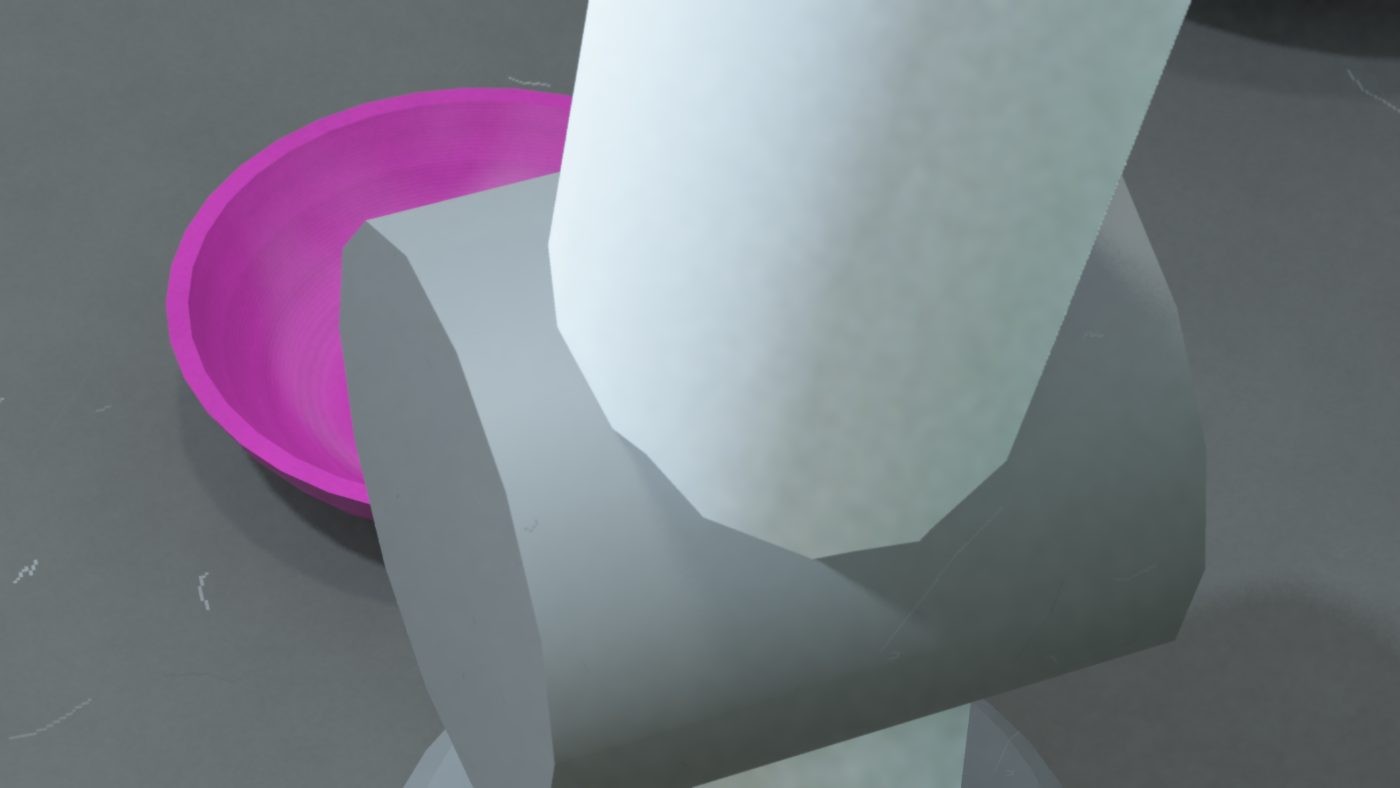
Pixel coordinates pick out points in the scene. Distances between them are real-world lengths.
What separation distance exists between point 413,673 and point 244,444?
0.124 ft

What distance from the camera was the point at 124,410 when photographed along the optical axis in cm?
52.7

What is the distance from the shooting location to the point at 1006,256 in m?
0.31

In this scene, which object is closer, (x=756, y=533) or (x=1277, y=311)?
(x=756, y=533)

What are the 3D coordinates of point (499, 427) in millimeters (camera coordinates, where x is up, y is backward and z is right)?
(-3, -341, -18)

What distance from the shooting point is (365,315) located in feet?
1.24

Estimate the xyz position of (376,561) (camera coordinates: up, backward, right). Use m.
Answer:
(-0.023, -0.507, -0.044)

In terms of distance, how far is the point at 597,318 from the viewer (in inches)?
13.20

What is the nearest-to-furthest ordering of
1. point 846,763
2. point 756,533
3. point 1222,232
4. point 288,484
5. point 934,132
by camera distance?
point 934,132, point 756,533, point 846,763, point 288,484, point 1222,232

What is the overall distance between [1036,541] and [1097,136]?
6.8 cm

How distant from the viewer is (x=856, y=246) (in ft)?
0.99

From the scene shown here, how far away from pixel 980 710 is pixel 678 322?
0.443 feet

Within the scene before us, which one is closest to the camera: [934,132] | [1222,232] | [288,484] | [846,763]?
[934,132]

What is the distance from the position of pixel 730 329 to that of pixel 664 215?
0.51 inches

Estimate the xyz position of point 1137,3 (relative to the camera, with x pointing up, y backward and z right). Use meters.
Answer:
(0.030, -0.282, 0.033)

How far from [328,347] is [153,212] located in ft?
0.14

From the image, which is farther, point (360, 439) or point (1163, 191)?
point (1163, 191)

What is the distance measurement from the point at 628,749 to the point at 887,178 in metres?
0.08

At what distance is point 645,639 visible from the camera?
0.34 meters

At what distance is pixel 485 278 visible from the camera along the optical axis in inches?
13.79

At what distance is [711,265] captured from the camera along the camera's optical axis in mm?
313

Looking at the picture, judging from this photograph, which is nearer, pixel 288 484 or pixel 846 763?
pixel 846 763

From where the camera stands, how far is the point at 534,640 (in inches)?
13.52
